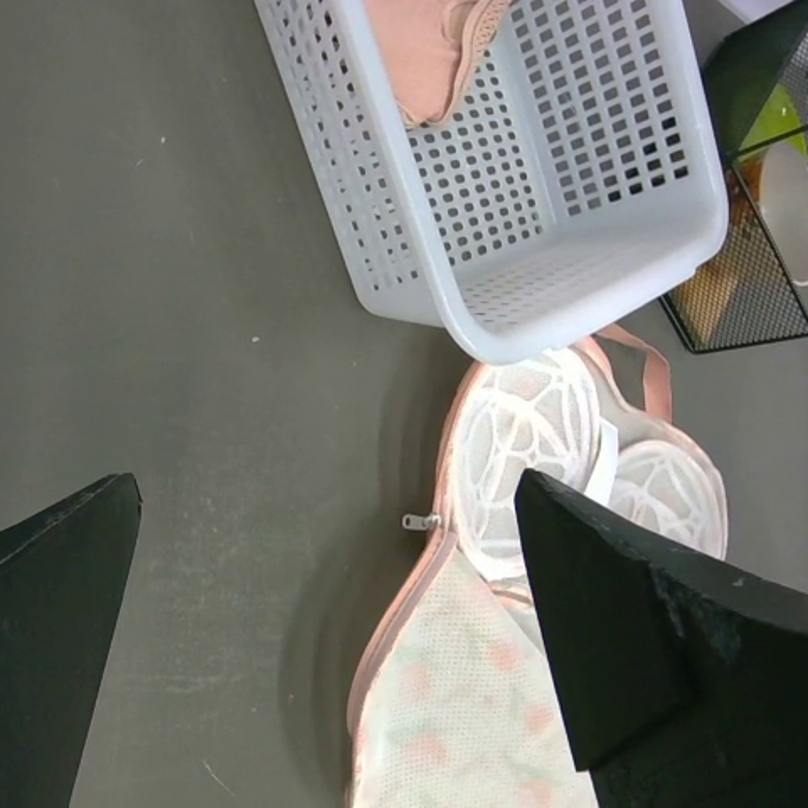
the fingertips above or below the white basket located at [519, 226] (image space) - Below.
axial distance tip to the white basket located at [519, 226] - 30 centimetres.
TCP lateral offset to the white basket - Right 13 centimetres.
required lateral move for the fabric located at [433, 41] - Right.
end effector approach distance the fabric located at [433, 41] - 32 centimetres.
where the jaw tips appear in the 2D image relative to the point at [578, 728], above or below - Above.
